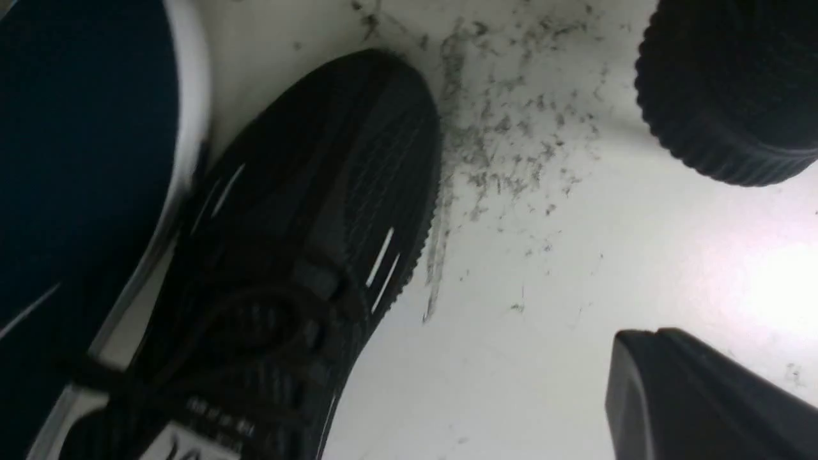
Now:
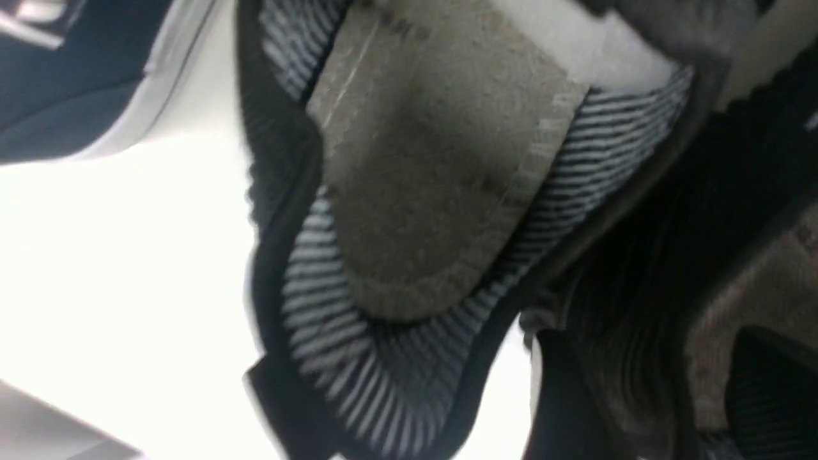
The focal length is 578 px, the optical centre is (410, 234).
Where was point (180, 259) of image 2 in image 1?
out of view
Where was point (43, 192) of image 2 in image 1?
out of view
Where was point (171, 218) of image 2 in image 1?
out of view
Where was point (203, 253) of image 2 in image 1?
out of view
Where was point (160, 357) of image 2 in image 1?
out of view
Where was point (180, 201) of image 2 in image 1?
out of view
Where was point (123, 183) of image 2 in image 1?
out of view
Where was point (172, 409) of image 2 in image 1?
out of view
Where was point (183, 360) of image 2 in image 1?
out of view
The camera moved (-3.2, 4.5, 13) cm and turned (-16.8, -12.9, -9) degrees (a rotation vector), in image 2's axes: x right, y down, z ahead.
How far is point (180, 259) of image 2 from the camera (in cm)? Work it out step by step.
Match in image 1: out of view, so can't triangulate
Depth by eye ≈ 20.3 cm
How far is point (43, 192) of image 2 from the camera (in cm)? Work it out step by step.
Match in image 1: out of view, so can't triangulate
Depth by eye ≈ 20.0 cm
